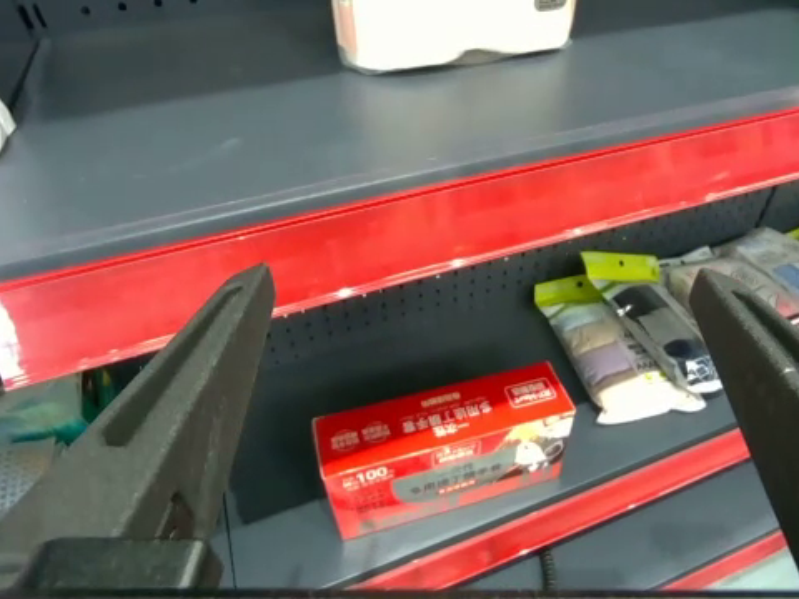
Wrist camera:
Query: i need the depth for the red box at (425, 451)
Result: That's 49.5 cm.
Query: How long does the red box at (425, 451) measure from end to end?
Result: Approximately 23.9 cm.
